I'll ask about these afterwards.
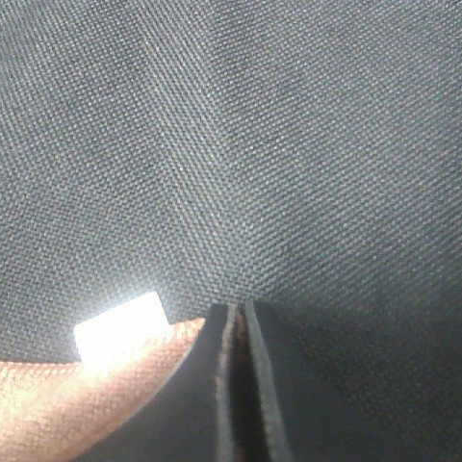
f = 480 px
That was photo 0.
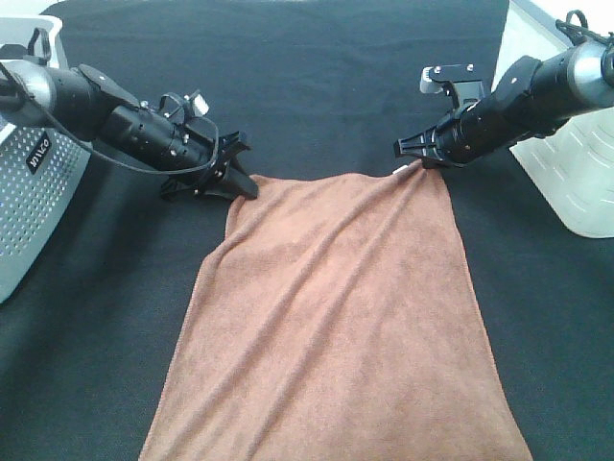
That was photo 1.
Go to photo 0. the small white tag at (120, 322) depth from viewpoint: 12.7 centimeters.
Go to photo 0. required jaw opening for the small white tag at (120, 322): 1.0 centimeters.
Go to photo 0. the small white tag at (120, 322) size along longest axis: 2.5 centimeters.
